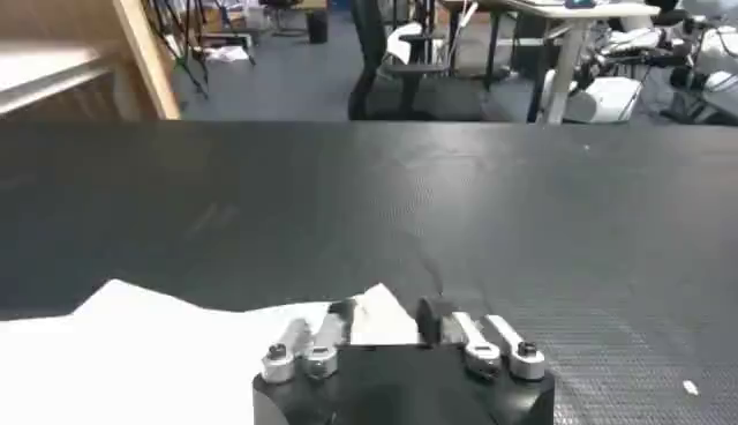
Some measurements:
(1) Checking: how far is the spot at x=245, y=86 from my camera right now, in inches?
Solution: 138.1 inches
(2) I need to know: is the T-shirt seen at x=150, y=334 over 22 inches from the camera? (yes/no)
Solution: no
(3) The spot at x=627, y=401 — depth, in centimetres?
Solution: 18.1 centimetres
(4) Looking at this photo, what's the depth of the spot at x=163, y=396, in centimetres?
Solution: 18.7 centimetres
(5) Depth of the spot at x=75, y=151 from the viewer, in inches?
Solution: 17.2 inches
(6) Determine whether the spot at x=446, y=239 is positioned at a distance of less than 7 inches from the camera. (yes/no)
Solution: no
